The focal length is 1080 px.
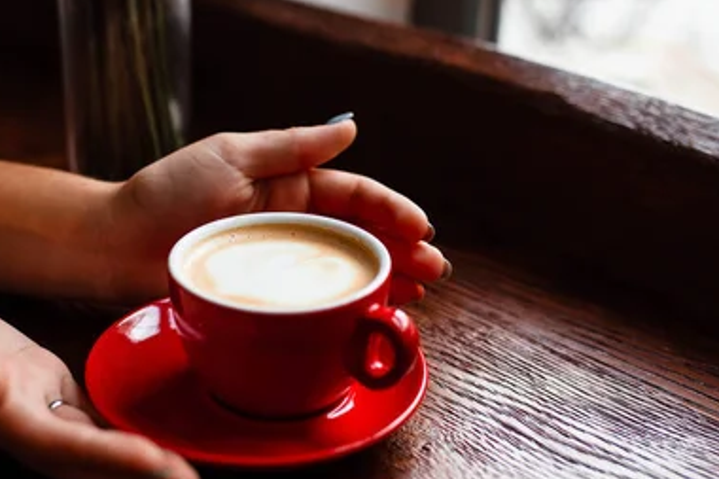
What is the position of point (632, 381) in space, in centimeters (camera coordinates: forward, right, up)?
(62, 15, -8)

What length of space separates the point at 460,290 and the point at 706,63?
23.7 inches

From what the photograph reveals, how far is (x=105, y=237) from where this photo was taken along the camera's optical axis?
2.10 feet

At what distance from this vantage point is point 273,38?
906mm

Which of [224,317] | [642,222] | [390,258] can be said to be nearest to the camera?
[224,317]

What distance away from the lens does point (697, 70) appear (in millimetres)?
1197

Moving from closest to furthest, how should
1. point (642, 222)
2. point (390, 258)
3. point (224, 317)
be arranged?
1. point (224, 317)
2. point (390, 258)
3. point (642, 222)

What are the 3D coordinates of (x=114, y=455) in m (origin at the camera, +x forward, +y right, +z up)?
(0.44, -0.10, -0.09)

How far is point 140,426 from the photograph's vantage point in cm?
51

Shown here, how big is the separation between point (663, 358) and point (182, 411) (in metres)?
0.29

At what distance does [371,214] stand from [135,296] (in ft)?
0.49

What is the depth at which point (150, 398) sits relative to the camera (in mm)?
535

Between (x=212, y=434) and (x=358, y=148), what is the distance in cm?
39

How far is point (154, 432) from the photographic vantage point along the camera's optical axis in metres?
0.51

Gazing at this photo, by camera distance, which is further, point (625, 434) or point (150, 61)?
point (150, 61)

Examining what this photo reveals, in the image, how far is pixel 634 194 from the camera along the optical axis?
2.32 feet

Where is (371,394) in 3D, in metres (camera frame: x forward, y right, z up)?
(0.55, 0.01, -0.08)

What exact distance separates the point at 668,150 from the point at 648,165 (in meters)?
0.02

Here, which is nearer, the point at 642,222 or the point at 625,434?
the point at 625,434

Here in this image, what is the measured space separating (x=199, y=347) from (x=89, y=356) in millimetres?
73

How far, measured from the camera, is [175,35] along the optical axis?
0.82 m

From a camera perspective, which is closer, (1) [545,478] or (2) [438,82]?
(1) [545,478]

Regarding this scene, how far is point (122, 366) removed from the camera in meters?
0.56
